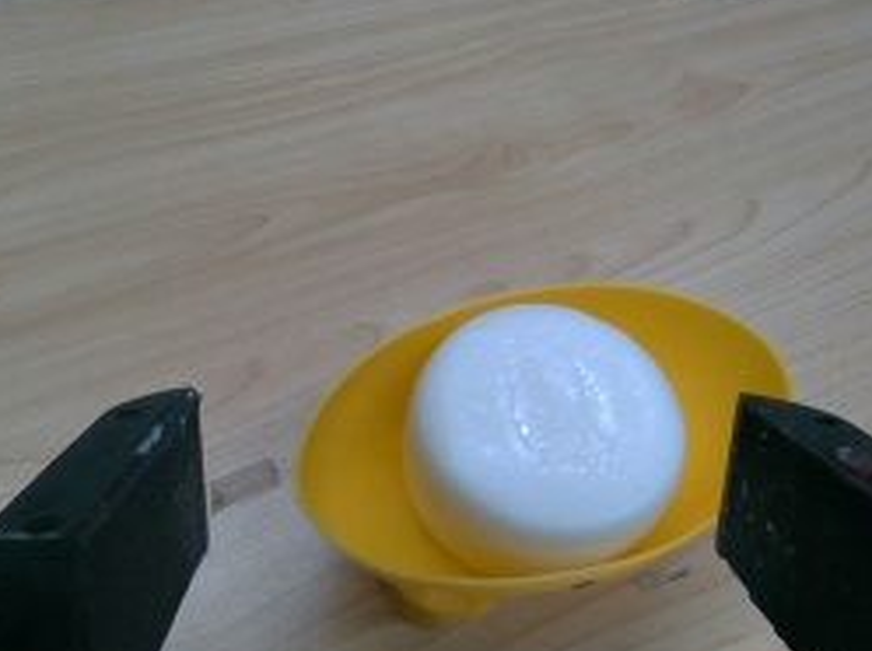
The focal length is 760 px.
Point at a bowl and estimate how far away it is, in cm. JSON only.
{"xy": [344, 474], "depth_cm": 18.3}
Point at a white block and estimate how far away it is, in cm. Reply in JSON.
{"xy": [544, 435], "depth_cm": 16.9}
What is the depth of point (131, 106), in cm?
31.1
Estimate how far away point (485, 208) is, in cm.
29.3
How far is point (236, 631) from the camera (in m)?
0.205
